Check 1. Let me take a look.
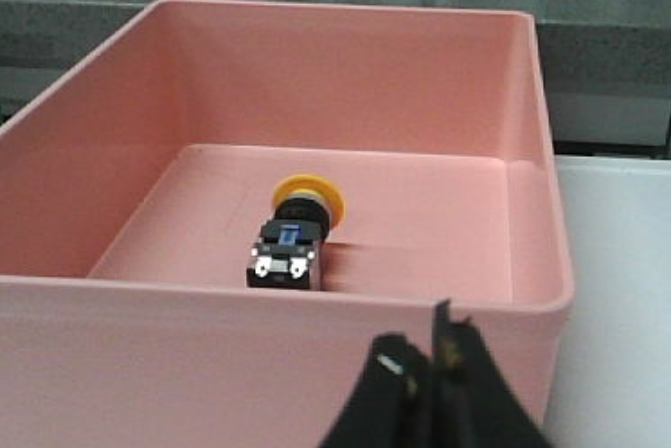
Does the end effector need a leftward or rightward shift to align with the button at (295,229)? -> Left for the button at (295,229).
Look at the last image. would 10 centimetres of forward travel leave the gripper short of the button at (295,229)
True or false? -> true
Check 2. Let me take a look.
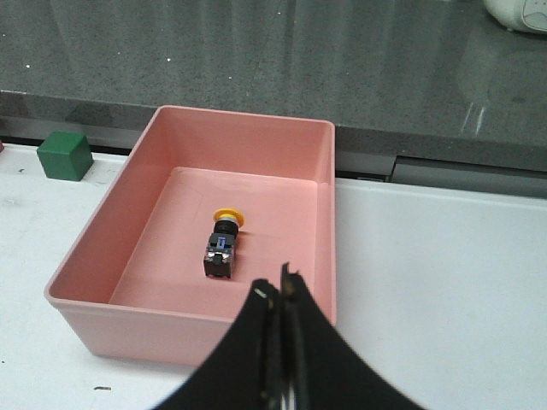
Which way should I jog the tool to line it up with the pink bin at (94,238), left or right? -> I'm going with left.
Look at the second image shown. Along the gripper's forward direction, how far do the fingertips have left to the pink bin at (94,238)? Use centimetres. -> It's 27.3 centimetres.
